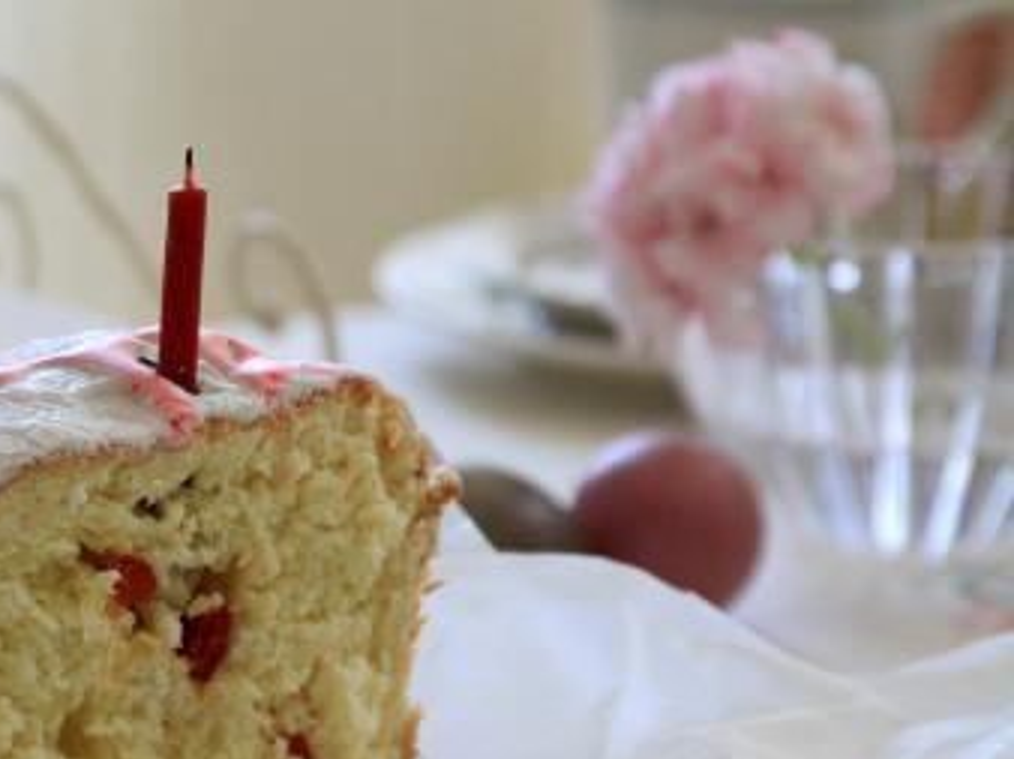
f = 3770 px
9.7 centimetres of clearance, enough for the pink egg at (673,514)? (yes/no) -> yes
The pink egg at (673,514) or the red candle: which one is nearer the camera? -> the red candle
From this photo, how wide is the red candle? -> 0.6 centimetres
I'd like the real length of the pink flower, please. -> 8.1 centimetres
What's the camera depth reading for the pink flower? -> 92.0 centimetres
